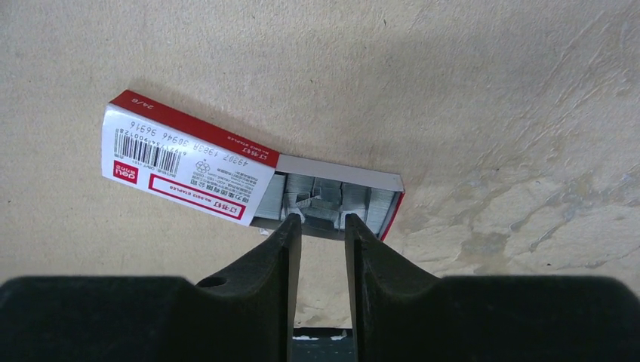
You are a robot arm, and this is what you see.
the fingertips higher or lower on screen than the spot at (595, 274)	higher
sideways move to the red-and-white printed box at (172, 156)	left by 6.1cm
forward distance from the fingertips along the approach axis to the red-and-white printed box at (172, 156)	1.1cm
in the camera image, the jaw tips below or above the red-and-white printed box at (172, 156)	below
